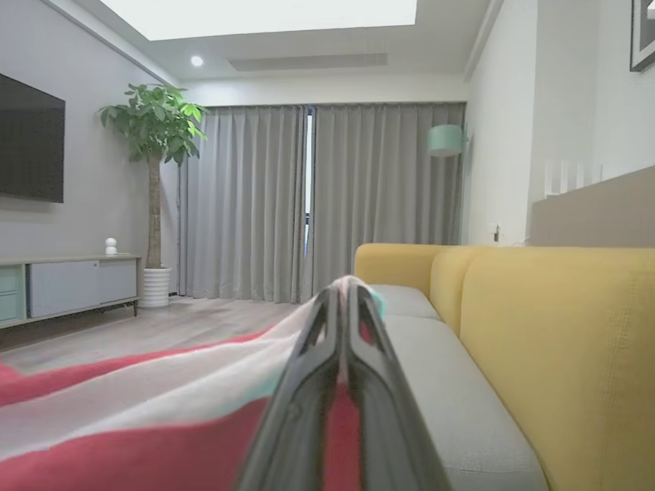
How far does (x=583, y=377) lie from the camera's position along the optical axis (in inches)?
20.62

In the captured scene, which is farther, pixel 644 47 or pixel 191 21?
pixel 191 21

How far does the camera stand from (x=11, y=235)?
7.649 feet

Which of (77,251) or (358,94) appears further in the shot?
(358,94)

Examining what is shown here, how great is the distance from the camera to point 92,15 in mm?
2861

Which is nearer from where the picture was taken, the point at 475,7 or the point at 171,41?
the point at 475,7

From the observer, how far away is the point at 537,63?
5.579 feet

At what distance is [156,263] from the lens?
11.013 ft

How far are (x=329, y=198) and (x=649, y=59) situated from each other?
2.747 metres

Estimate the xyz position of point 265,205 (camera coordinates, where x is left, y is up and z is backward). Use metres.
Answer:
(0.631, 0.401, -3.878)

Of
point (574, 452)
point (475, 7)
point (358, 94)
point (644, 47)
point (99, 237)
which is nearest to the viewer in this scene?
point (574, 452)

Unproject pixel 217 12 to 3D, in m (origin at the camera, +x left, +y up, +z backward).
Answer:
(0.790, 1.672, -2.783)

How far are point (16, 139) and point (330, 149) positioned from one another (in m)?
2.430

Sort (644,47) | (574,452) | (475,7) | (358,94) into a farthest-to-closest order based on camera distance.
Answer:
1. (358,94)
2. (475,7)
3. (644,47)
4. (574,452)

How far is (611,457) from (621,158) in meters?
1.384

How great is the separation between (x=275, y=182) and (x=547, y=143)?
8.763 ft

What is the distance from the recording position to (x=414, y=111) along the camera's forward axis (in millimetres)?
3635

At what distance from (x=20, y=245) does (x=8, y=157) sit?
54.7cm

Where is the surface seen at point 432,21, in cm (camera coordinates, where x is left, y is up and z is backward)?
(-77.8, 165.5, -281.1)

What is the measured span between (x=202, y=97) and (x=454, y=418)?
160.43 inches

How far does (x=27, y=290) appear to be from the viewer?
2083 millimetres

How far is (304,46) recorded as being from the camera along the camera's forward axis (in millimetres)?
3260

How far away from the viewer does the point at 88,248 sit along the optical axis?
2904mm
